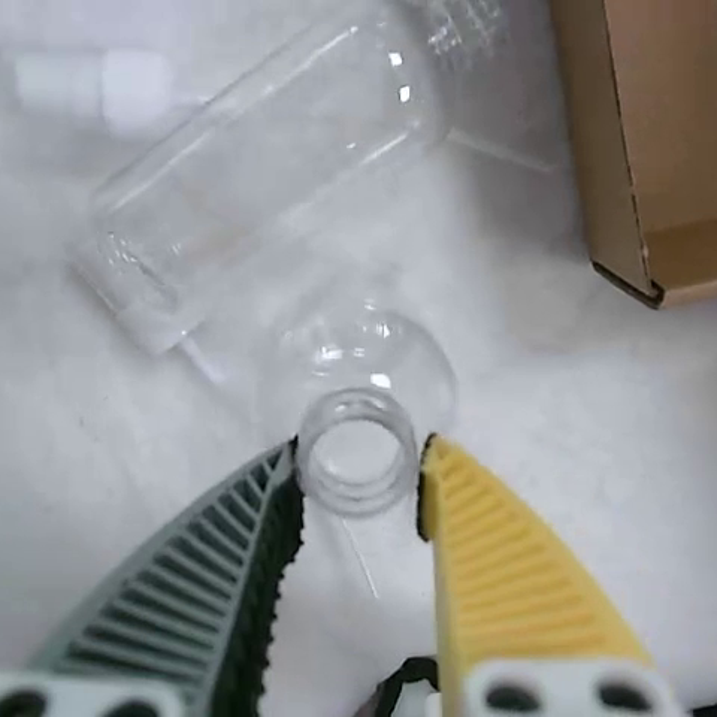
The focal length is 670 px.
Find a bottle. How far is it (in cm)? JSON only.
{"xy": [353, 97], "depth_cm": 18.4}
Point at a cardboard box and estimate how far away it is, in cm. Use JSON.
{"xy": [702, 100], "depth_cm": 18.1}
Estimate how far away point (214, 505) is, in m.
0.109
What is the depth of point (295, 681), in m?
0.253
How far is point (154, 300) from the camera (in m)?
0.203
